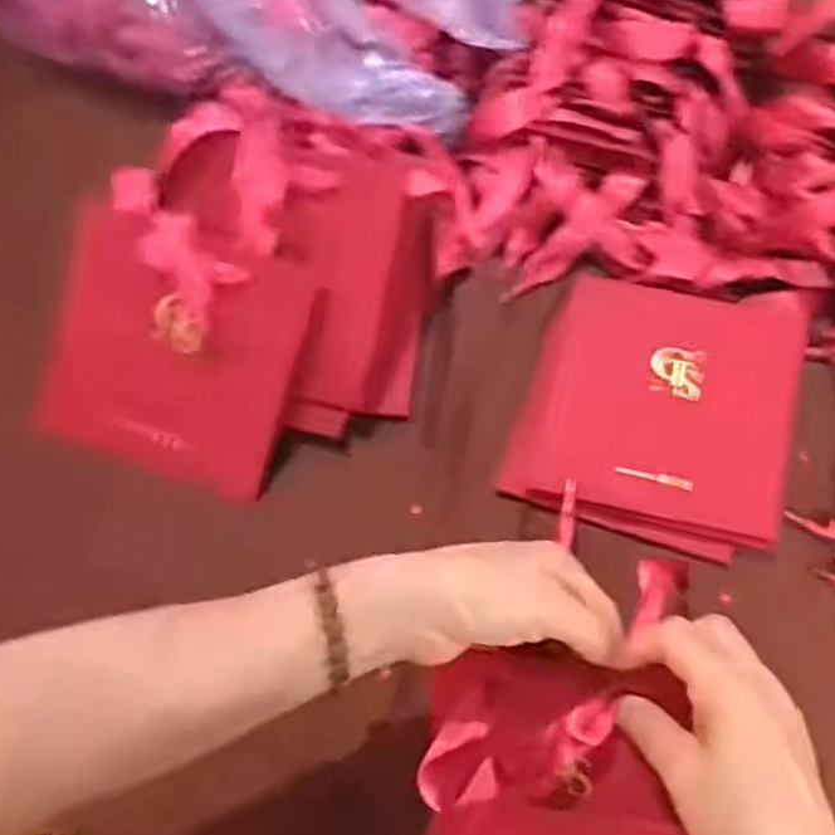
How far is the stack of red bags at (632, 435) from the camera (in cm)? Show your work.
Edges: (515, 420), (791, 457)
True span ≈ 16.3 cm
Apparent span = √((791 - 515)² + (457 - 420)²) = 278 px
Focal length ≈ 860 px
Depth = focal length × true span / apparent span = 860 × 16.3 / 278 = 50.4 cm
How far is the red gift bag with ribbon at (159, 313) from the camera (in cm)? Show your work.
Edges: (159, 168), (81, 447)
True span ≈ 16.4 cm
Apparent span = √((159 - 81)² + (447 - 168)²) = 290 px
Depth = focal length × true span / apparent span = 860 × 16.4 / 290 = 48.6 cm
